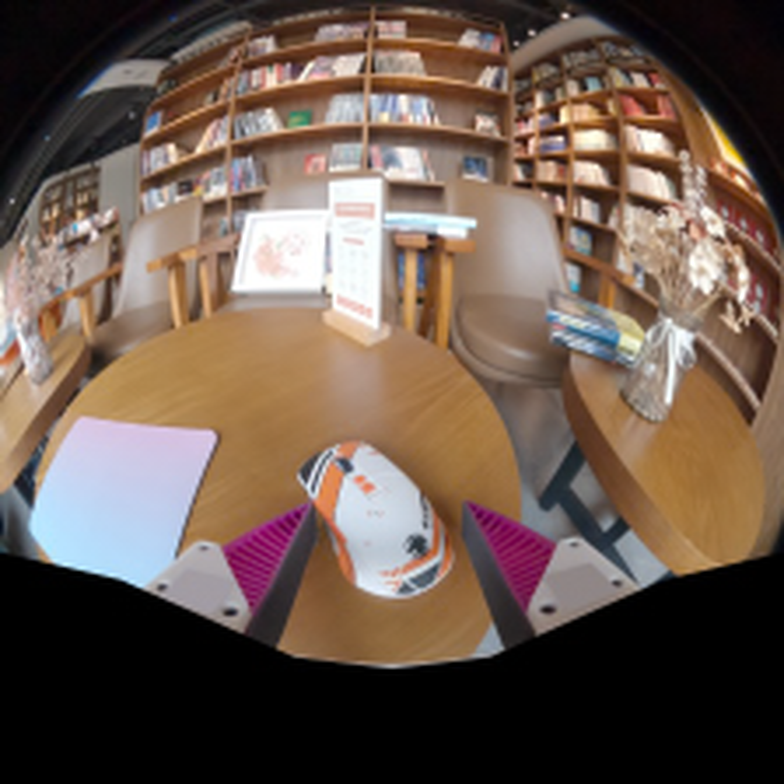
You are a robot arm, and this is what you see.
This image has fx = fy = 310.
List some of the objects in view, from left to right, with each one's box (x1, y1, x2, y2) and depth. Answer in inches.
1. brown leather chair: [217, 172, 399, 322]; 32.9 in
2. white framed picture: [231, 210, 329, 294]; 32.9 in
3. white orange computer mouse: [298, 441, 455, 598]; 6.0 in
4. book: [304, 154, 329, 175]; 59.7 in
5. white table sign: [329, 178, 385, 329]; 12.8 in
6. book: [329, 144, 364, 172]; 52.9 in
7. brown leather chair: [444, 178, 567, 385]; 30.8 in
8. book: [462, 154, 490, 182]; 57.4 in
9. book: [546, 290, 644, 357]; 15.8 in
10. book: [570, 224, 592, 256]; 83.2 in

